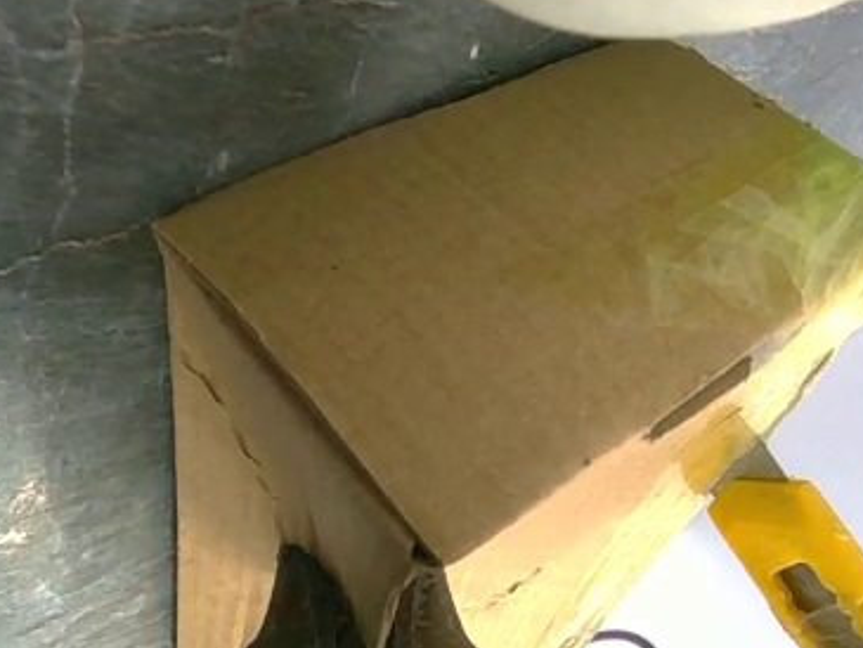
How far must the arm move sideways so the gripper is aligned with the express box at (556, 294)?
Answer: Right 23 mm.
